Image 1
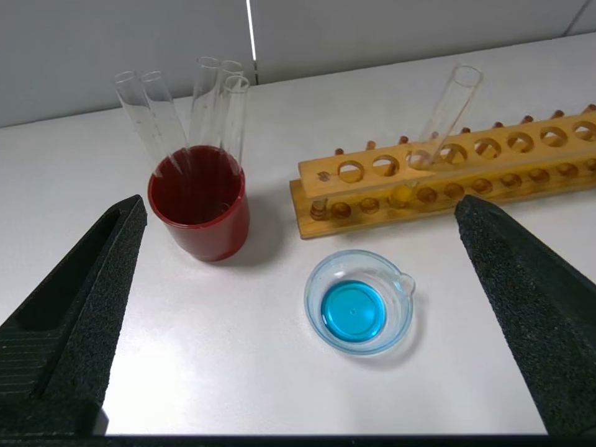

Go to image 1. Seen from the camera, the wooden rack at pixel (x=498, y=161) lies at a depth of 34.4 centimetres.
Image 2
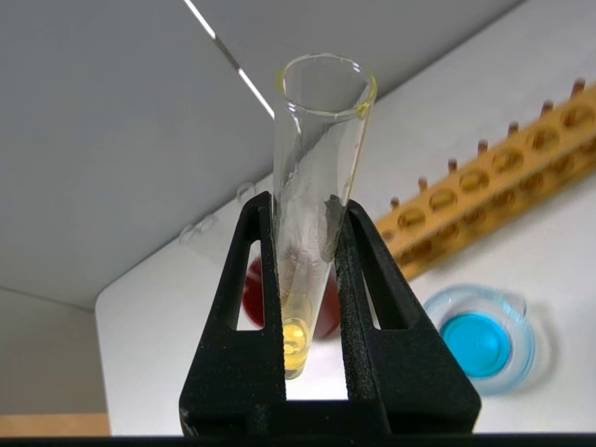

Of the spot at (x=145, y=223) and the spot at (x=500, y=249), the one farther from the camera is the spot at (x=145, y=223).
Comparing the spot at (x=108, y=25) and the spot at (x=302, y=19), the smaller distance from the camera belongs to the spot at (x=108, y=25).
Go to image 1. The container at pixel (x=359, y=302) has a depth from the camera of 37.7 centimetres.
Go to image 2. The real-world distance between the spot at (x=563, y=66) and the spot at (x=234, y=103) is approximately 35.2 centimetres.
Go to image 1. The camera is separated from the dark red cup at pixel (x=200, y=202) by 39.0 centimetres.
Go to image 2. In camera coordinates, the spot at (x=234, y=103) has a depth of 44.8 centimetres.
